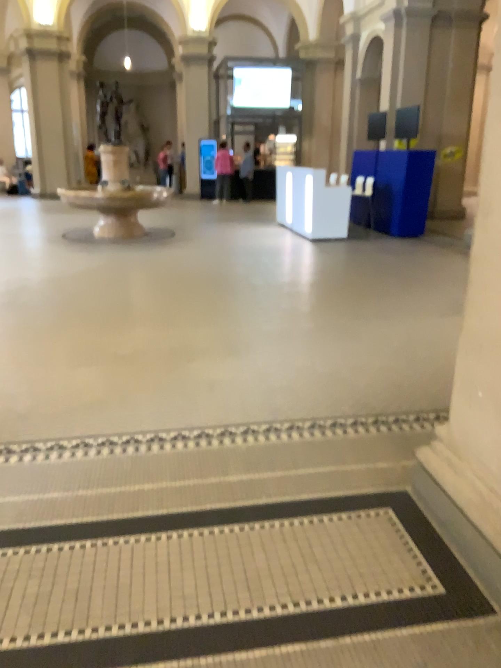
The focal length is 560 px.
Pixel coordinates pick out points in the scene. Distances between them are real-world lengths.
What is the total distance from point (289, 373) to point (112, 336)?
1543 mm

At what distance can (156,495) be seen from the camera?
7.97ft

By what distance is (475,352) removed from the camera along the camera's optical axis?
2.04 meters

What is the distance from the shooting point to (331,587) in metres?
1.93

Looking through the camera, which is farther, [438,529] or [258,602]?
[438,529]

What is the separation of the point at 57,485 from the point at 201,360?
1.68m

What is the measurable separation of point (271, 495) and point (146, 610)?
0.77 meters

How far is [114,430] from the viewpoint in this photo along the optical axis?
3014mm

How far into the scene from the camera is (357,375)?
3766mm

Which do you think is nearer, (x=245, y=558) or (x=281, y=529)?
(x=245, y=558)

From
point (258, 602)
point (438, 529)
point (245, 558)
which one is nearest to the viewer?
point (258, 602)

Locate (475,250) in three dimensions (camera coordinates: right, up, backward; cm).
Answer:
(80, 29, -203)

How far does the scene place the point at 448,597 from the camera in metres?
1.89

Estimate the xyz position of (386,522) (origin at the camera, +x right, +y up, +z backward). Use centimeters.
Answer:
(54, -77, -227)

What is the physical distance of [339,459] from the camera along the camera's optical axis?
2.72 meters

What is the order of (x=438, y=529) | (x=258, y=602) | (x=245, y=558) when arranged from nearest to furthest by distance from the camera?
1. (x=258, y=602)
2. (x=245, y=558)
3. (x=438, y=529)

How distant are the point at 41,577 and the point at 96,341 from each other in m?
2.55

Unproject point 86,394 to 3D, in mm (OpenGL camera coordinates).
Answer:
(-1020, -382, -3465)

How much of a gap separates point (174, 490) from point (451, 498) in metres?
1.15

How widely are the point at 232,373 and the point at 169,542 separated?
175cm

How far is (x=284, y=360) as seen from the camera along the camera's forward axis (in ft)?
13.3

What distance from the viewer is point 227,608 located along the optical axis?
1.84m
